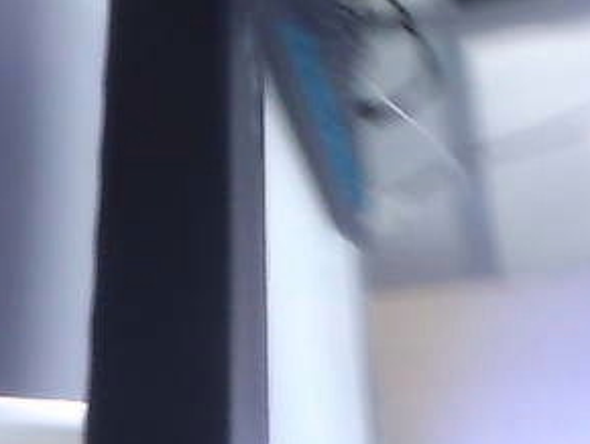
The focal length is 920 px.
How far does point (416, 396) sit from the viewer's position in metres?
0.689

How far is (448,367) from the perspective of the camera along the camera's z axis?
0.691m

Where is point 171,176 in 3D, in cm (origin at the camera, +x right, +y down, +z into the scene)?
(-1.2, -0.4, 8.8)

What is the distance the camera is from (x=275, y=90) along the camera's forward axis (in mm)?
391

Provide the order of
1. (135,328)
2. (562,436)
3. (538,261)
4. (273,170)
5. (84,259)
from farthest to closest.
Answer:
1. (538,261)
2. (562,436)
3. (273,170)
4. (84,259)
5. (135,328)

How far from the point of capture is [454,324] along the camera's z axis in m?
0.698

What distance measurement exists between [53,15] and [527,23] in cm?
78.3

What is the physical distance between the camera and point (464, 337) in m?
0.694

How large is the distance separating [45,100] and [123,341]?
0.097 m

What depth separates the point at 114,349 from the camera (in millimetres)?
83

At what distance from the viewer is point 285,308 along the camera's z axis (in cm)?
37.3

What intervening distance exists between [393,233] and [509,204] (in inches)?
4.32

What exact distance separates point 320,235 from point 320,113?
0.084 metres

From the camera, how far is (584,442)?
66.6cm

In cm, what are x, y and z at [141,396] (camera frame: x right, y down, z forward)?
(-1.4, 1.5, 8.2)

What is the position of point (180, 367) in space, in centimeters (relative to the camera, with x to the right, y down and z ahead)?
(-1.0, 1.3, 8.3)

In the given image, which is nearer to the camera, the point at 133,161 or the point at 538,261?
the point at 133,161

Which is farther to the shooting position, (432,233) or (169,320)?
(432,233)

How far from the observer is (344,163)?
469 mm

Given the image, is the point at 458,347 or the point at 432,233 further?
the point at 432,233

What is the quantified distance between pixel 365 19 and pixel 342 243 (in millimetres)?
366

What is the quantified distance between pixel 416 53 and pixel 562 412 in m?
0.368

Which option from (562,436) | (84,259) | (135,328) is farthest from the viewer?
(562,436)
